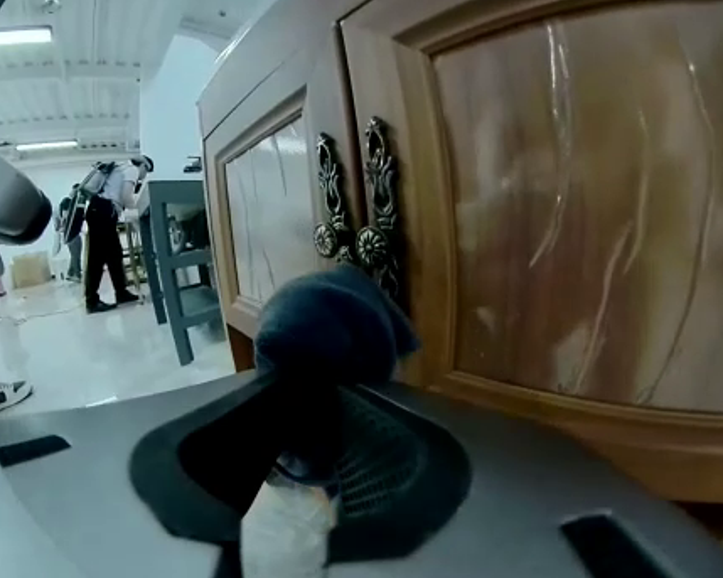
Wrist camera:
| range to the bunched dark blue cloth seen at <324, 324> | 104 mm. |
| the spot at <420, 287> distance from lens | 150 mm. |
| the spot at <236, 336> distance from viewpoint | 383 mm. |
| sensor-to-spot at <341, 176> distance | 157 mm. |
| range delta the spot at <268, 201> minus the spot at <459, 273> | 92 mm. |
